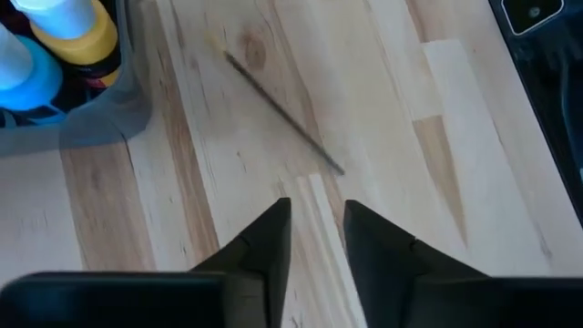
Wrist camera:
Input: Which way is the thin dark paintbrush at x=284, y=115 from the fingertips, left or right, and how far, in cm? A rough figure will do.
Output: left by 2cm
Input: What advance is still needed to bring the fingertips level with the thin dark paintbrush at x=284, y=115?
A: 60cm
B: 29cm
C: 7cm
D: 14cm
Output: D
